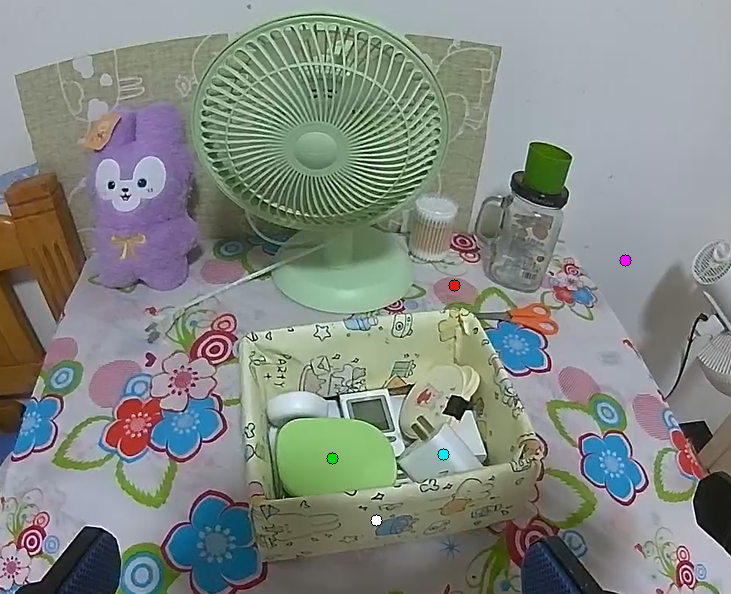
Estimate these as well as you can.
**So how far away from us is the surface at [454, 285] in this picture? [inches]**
approx. 23.7 inches

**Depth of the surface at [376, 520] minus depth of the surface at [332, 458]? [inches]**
approx. -1.9 inches

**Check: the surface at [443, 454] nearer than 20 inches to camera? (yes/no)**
yes

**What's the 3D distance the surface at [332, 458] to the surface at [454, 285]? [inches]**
approx. 12.8 inches

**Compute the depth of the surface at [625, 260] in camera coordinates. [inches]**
approx. 31.5 inches

